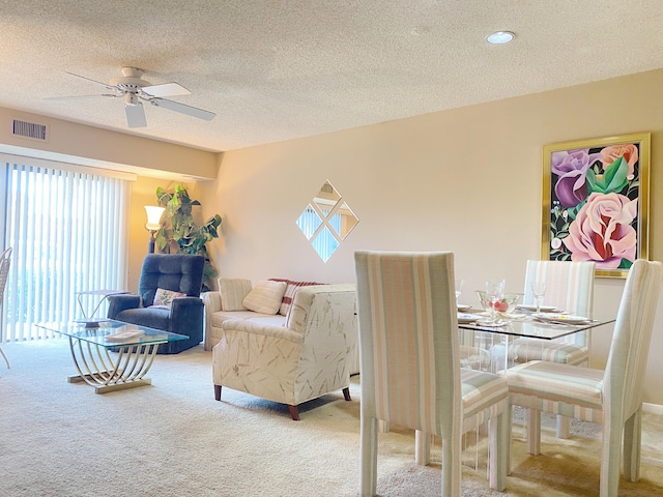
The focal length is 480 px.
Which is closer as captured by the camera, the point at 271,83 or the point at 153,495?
the point at 153,495

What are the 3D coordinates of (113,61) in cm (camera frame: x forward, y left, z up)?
(344, 158, 135)

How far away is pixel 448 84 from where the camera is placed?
12.4 ft

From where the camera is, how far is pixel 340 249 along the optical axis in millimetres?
5270

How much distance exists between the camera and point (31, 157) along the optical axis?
5398 millimetres

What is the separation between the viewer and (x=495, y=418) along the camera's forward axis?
2174 mm

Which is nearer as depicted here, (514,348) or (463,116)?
(514,348)

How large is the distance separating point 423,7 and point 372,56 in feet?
2.35

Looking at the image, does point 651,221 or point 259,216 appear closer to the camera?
point 651,221

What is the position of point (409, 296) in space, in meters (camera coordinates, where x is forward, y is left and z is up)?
(1.87, -0.31, -0.19)

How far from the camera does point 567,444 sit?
9.18 feet

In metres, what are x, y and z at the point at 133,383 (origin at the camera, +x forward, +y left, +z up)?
(3.69, 1.54, -1.05)

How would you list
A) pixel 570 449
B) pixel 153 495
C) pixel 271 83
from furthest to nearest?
1. pixel 271 83
2. pixel 570 449
3. pixel 153 495

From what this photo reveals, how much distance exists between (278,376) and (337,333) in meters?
0.50

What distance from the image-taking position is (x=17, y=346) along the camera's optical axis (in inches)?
202

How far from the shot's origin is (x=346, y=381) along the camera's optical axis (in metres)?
3.49

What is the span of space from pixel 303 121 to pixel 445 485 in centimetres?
393

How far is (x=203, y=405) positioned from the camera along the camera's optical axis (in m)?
3.30

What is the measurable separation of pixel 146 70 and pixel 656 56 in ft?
11.8

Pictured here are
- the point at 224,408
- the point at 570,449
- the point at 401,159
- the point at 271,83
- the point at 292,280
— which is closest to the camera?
the point at 570,449

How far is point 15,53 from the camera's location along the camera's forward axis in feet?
10.9

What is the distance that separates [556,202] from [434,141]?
1280 millimetres

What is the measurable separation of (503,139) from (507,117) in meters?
0.19
